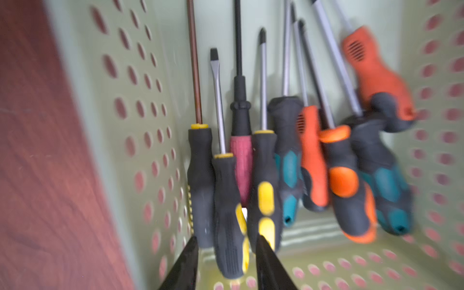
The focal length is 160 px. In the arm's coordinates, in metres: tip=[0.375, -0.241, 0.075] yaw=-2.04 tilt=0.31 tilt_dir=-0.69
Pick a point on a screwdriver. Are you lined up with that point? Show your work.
Screwdriver: pixel (231, 239)
Going straight down, the gripper lands at: (227, 221)
Gap right in the image ≈ 0.002 m
Gap up in the image ≈ -0.011 m
Image right, in the arm's axes = (cos(yaw), sin(yaw)) = (cos(-2.04), sin(-2.04)) = (-0.452, -0.892)
Image up, in the arm's axes = (-sin(yaw), cos(yaw)) = (0.892, -0.452)
Move = gap right × image right + gap up × image up = 0.002 × (-0.452, -0.892) + (-0.011) × (0.892, -0.452) = (-0.011, 0.003) m
Goal = tip + move = (0.375, -0.241) + (-0.011, 0.003) = (0.364, -0.238) m
Length of the move = √((-0.011)² + 0.003²) = 0.011 m
Lined up (within 0.02 m)? 0.011 < 0.02, so yes
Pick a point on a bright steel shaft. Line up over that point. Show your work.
Bright steel shaft: pixel (337, 57)
Going straight down, the gripper lands at: (227, 221)
Gap right in the image ≈ 0.092 m
Gap up in the image ≈ 0.110 m
Image right, in the arm's axes = (cos(yaw), sin(yaw)) = (cos(-2.04), sin(-2.04)) = (-0.452, -0.892)
Image up, in the arm's axes = (-sin(yaw), cos(yaw)) = (0.892, -0.452)
Move = gap right × image right + gap up × image up = 0.092 × (-0.452, -0.892) + 0.110 × (0.892, -0.452) = (0.057, -0.132) m
Goal = tip + move = (0.375, -0.241) + (0.057, -0.132) = (0.432, -0.373) m
Length of the move = √(0.057² + (-0.132)²) = 0.144 m
Lined up before the move (within 0.02 m)? 0.144 ≥ 0.02, so no
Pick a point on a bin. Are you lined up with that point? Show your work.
Bin: pixel (414, 25)
Going straight down, the gripper lands at: (227, 221)
Gap right in the image ≈ 0.153 m
Gap up in the image ≈ 0.132 m
Image right, in the arm's axes = (cos(yaw), sin(yaw)) = (cos(-2.04), sin(-2.04)) = (-0.452, -0.892)
Image up, in the arm's axes = (-sin(yaw), cos(yaw)) = (0.892, -0.452)
Move = gap right × image right + gap up × image up = 0.153 × (-0.452, -0.892) + 0.132 × (0.892, -0.452) = (0.049, -0.196) m
Goal = tip + move = (0.375, -0.241) + (0.049, -0.196) = (0.424, -0.437) m
Length of the move = √(0.049² + (-0.196)²) = 0.202 m
Lined up (within 0.02 m)? 0.202 ≥ 0.02, so no
